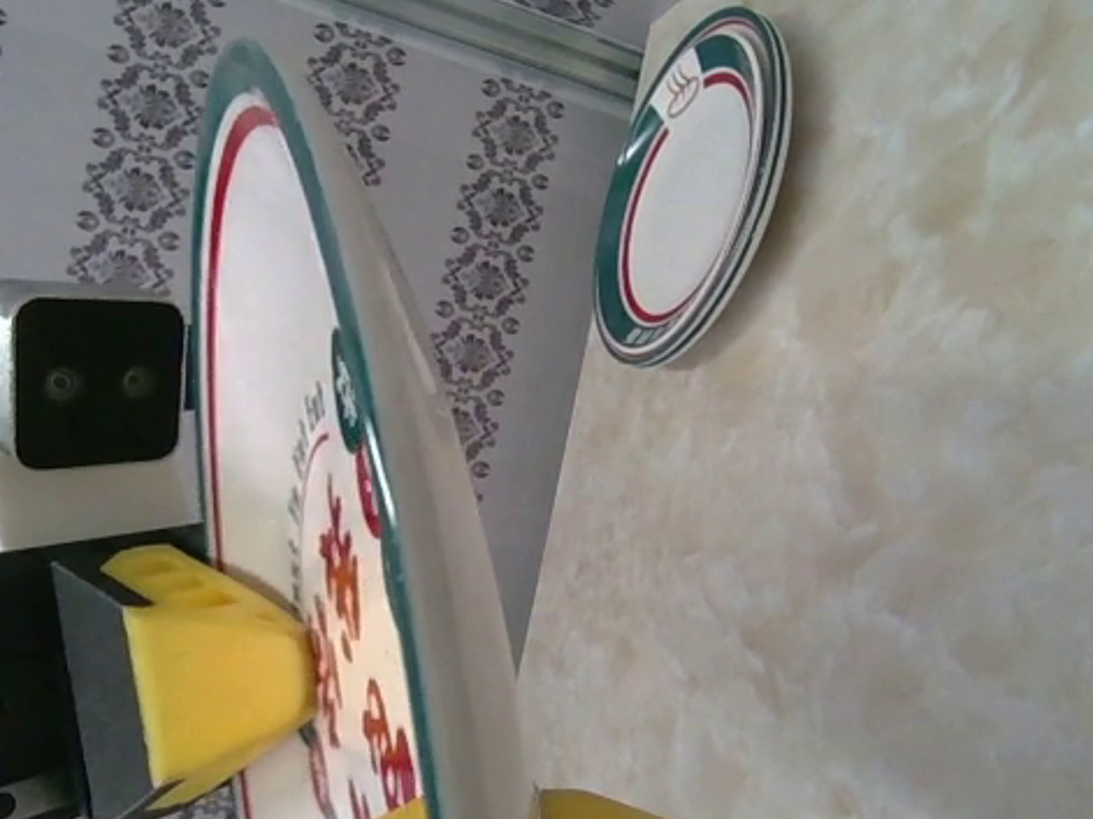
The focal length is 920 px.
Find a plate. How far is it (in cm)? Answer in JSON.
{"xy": [683, 221], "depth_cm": 53.5}
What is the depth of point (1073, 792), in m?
0.262
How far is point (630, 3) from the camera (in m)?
0.650
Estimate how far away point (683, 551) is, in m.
0.499
